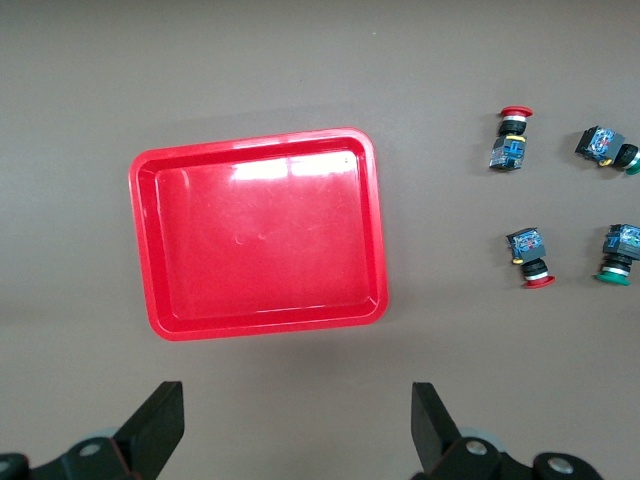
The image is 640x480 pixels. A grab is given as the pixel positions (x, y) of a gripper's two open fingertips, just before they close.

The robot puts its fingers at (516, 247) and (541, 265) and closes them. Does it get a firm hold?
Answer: No

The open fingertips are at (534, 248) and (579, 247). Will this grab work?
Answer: No

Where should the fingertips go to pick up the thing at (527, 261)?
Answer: [[502, 237], [555, 274]]

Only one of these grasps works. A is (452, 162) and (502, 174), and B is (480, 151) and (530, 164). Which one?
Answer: B

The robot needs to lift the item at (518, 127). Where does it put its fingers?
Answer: [[489, 134], [528, 141]]

